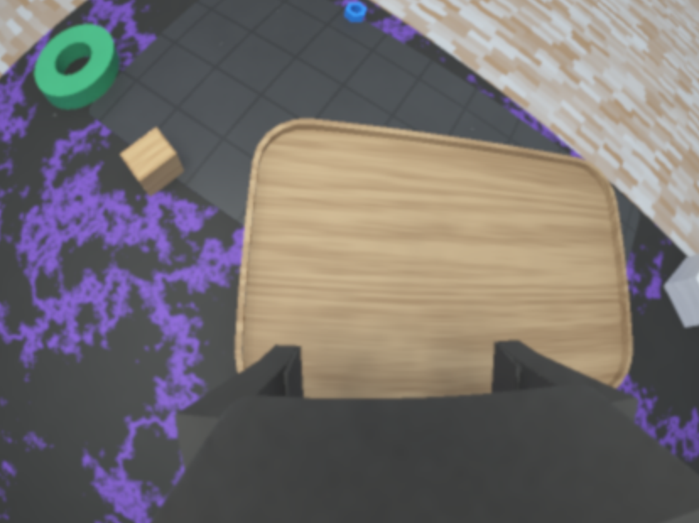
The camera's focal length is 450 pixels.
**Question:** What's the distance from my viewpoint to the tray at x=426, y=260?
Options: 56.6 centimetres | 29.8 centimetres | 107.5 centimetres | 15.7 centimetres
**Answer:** 29.8 centimetres

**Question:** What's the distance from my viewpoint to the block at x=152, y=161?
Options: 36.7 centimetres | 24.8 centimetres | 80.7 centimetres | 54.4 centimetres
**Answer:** 24.8 centimetres

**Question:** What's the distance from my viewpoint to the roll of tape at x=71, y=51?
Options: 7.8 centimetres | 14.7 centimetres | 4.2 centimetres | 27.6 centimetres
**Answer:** 27.6 centimetres

